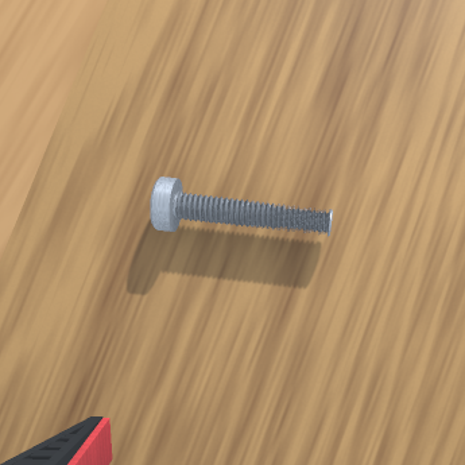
how far to the bolt from the fingertips
Roughly is fine. -> ~7 cm
what's the forward distance to the surface at <205, 50> from the fingertips along the gripper's axis
Roughly is fine. -> ~4 cm
right shift needed to reach the surface at <113, 394>? -> no
In the wrist-mounted camera's picture, how far above or below the tool's aim does the surface at <205, 50> appear? Roughly is fine. -> 11 cm up
